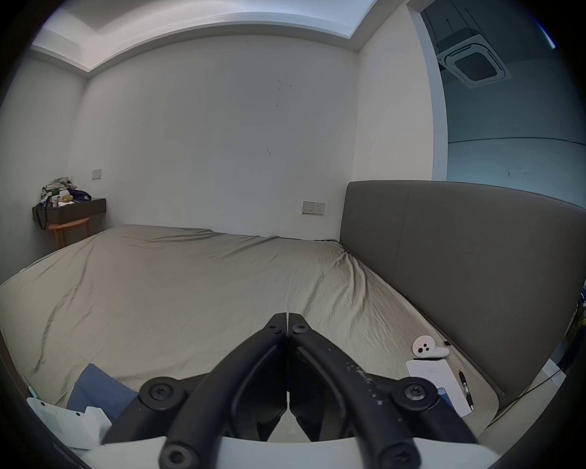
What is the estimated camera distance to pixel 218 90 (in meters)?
1.103

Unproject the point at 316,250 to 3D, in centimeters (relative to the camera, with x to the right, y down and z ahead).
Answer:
(15.8, 10.7, 122.7)

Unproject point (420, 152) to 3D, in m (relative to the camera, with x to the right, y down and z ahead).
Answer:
(0.600, -0.385, 0.671)

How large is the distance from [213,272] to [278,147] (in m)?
1.016

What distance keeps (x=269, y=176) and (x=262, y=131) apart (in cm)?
36.9

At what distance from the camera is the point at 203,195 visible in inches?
51.45

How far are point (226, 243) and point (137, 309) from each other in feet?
2.472

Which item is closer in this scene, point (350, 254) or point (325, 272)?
point (325, 272)

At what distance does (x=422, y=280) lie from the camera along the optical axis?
567 mm

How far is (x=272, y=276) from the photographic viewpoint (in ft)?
2.589

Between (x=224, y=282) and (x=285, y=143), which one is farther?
(x=285, y=143)

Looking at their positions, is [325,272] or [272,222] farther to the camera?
[272,222]

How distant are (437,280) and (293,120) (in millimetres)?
1379

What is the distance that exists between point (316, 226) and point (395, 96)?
1.118m

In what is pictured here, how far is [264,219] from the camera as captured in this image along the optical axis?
4.635ft

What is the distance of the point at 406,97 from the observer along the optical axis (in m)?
0.689

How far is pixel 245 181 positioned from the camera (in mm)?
1324

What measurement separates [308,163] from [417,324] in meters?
1.250

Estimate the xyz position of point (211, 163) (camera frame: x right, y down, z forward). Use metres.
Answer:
(-0.629, -0.550, 1.255)

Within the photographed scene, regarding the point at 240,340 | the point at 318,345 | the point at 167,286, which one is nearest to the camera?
the point at 318,345

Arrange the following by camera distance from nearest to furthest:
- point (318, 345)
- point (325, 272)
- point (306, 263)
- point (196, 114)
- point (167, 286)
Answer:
point (318, 345), point (167, 286), point (325, 272), point (306, 263), point (196, 114)

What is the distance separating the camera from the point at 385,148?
95.4 cm

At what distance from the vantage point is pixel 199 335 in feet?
1.302
